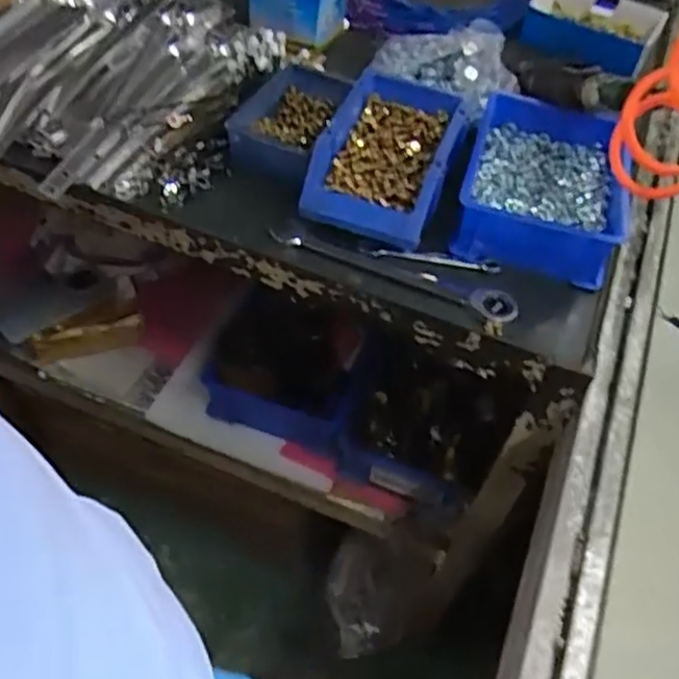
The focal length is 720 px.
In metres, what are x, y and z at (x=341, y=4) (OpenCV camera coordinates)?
(0.002, -0.384, 0.820)

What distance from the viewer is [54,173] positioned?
0.684 meters

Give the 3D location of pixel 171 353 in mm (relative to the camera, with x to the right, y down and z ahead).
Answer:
(-252, 21, 1074)

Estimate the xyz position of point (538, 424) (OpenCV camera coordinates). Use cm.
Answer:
(17.8, 7.6, 63.9)

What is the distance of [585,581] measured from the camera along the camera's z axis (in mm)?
489

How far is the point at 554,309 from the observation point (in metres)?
0.640

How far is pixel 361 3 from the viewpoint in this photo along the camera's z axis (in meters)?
0.939

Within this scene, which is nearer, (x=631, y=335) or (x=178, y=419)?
(x=631, y=335)

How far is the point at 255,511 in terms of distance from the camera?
1.289 metres

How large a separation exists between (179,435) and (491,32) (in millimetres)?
654

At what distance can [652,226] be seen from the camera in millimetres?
734

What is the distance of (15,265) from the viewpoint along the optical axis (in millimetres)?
1115

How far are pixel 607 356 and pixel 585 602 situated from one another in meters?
0.225

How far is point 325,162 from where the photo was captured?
2.111 feet

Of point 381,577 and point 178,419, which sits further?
point 381,577

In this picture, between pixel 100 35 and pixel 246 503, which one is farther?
pixel 246 503

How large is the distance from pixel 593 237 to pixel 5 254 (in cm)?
88.2

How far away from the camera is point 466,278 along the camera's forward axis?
669mm

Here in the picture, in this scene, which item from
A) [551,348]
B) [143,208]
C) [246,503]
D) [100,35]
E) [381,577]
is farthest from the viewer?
[246,503]

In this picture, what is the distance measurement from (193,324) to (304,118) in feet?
1.555

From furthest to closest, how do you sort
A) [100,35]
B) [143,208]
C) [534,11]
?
[534,11] → [100,35] → [143,208]

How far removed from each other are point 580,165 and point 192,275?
2.009 feet

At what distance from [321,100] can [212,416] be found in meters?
0.467
